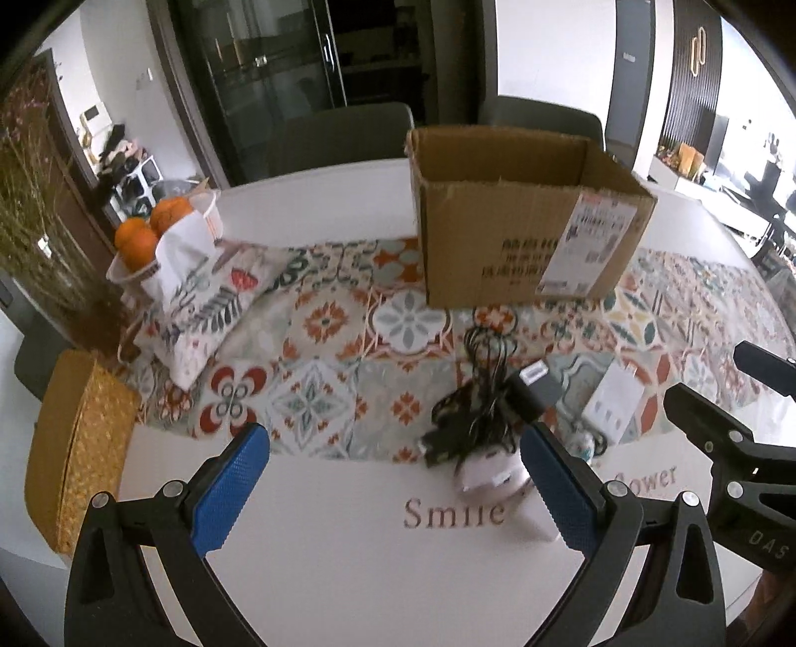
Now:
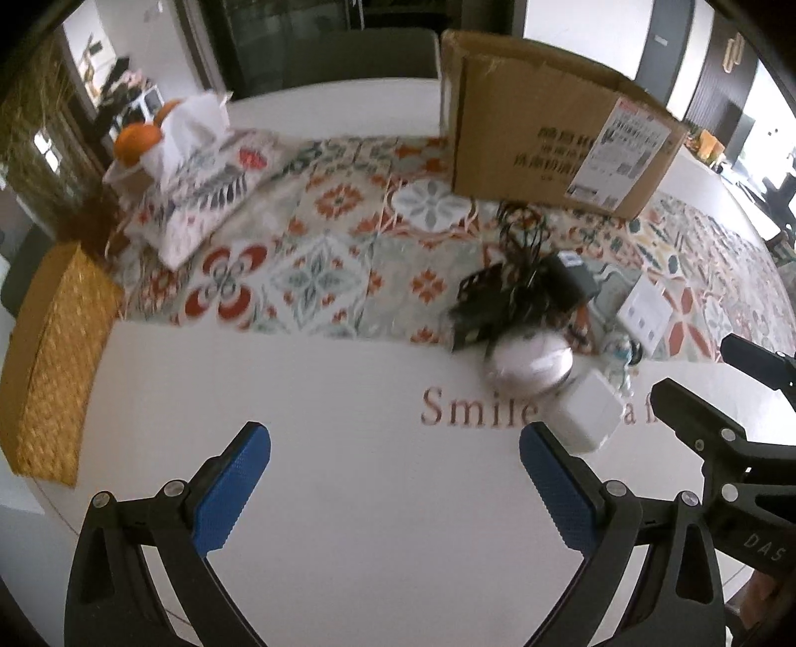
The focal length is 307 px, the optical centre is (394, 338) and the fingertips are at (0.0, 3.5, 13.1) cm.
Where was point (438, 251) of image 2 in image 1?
[415, 372]
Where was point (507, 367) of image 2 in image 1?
[471, 483]
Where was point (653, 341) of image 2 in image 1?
[620, 429]
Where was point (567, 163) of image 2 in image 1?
[533, 266]
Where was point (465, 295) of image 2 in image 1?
[436, 422]
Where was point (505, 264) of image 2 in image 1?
[475, 381]
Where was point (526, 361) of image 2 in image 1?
[489, 476]
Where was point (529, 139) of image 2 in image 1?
[493, 252]
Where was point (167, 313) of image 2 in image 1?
[184, 425]
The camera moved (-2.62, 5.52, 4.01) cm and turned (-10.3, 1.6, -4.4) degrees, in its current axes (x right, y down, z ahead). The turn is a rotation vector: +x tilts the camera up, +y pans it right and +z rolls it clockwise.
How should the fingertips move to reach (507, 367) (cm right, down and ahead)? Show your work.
Match in image 1: (471, 483)
Lens distortion: large, but it has little effect on this depth
Corrected for the turn = (471, 483) rotated by (10.3, -1.6, 4.4) degrees = (449, 424)
Parallax in x = 449 - 507 = -58 px
Pixels from centre = 449 - 394 = 55 px
Depth = (focal length · move right - pixels from centre · move ahead) / parallax = (307 · (-2.62) - 55 · 4.01) / (-58) = (-804.34 - 220.55) / (-58) = -1024.89 / (-58) = 17.7 cm
Right of the camera ≈ 6.8 cm
Down from the camera ≈ 1.7 cm
From the fingertips = (right, down, depth) - fingertips = (6.8, 1.7, 17.7) - (0.0, 3.5, 13.1) = (6.8, -1.8, 4.6) cm
Would closing now pinch that exact spot? no
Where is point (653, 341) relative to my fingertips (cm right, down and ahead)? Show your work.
Match in image 1: (620, 429)
Lens distortion: too large to triangulate
Estimated depth ≈ 19.1 cm
Right of the camera ≈ 22.0 cm
Down from the camera ≈ 0.2 cm
From the fingertips = (right, down, depth) - fingertips = (22.0, 0.2, 19.1) - (0.0, 3.5, 13.1) = (22.0, -3.3, 6.0) cm
Would closing now pinch that exact spot? no
